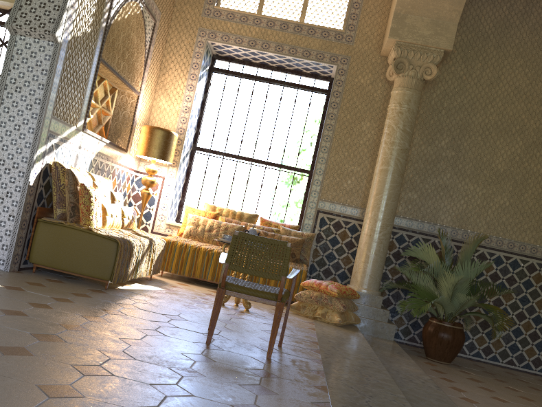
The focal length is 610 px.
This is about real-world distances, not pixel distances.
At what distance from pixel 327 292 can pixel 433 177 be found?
3.94 m

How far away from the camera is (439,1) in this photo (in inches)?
454

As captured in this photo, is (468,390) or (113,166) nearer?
(468,390)

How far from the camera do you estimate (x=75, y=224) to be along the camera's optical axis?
8.34 meters

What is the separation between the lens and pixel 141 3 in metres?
11.0

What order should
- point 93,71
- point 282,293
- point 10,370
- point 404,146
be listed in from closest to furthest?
point 10,370 → point 282,293 → point 93,71 → point 404,146

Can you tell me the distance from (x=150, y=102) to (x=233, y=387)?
9.08m

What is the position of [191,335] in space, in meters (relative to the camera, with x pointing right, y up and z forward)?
(-0.86, -1.42, 6.47)

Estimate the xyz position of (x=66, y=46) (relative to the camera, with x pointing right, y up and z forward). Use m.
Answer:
(-2.79, 2.14, 8.25)

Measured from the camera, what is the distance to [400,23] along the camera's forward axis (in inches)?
462

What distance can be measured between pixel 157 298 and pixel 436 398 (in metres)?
3.96

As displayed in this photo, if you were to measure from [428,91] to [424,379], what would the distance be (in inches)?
263

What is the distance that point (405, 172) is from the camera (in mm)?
12687

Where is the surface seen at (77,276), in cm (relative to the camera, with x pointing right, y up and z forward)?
(-287, -109, 891)

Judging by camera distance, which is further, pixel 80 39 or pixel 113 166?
pixel 113 166

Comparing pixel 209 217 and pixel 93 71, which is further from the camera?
pixel 209 217

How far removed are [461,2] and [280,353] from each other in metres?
7.95

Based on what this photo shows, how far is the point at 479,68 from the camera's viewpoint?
12742 millimetres

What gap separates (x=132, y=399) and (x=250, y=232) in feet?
18.7

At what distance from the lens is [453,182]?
12.6 meters

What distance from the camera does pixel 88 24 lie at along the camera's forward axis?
29.1 feet

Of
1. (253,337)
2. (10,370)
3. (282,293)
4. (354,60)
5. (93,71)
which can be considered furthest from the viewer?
(354,60)

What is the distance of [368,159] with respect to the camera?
41.8 feet
